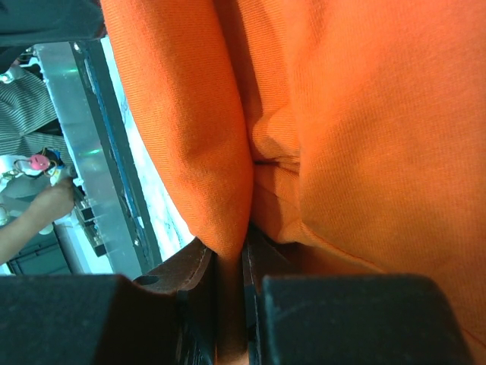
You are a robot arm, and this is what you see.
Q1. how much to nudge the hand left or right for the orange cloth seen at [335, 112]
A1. 29 mm right

